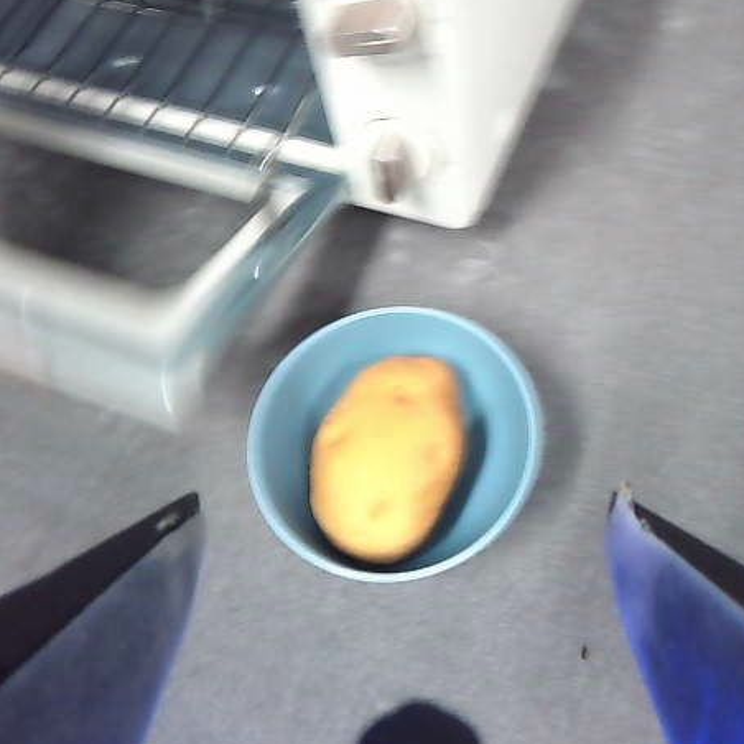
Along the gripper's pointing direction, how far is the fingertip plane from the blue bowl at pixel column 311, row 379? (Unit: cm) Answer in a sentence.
The approach depth from the fingertips to the blue bowl at pixel column 311, row 379 is about 20.3 centimetres.
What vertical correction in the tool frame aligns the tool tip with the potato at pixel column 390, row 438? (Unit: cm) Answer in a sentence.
The up/down offset of the potato at pixel column 390, row 438 from the tool axis, in the tool frame, is 6.4 centimetres down.
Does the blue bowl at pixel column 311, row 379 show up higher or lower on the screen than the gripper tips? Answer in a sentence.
The blue bowl at pixel column 311, row 379 is higher in the camera image.
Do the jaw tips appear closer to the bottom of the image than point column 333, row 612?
Nope.
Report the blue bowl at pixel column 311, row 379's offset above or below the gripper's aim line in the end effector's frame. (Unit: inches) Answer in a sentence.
The gripper's vertical error to the blue bowl at pixel column 311, row 379, expressed in its own frame, is 2.2 inches down.
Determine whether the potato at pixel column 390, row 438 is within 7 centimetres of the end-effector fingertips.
nope
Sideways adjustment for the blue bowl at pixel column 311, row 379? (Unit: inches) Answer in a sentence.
I need to move sideways to line up with the blue bowl at pixel column 311, row 379, and the move is 1.7 inches to the left.
